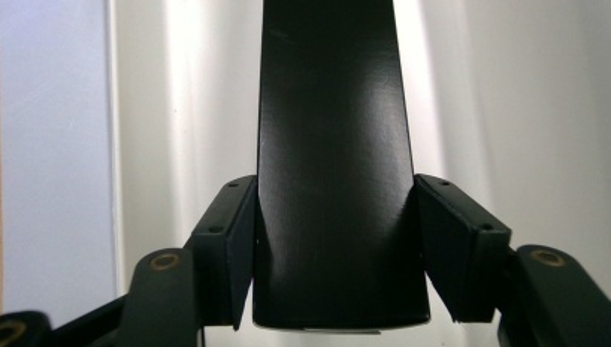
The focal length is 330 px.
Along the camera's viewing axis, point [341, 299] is 3.3 inches out.
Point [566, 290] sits 2.2 inches from the camera.
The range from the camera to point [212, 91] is 7.1 inches.
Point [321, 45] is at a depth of 4.7 inches.
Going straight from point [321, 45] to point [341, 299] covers 3.5 inches.
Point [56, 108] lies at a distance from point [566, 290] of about 8.4 inches.
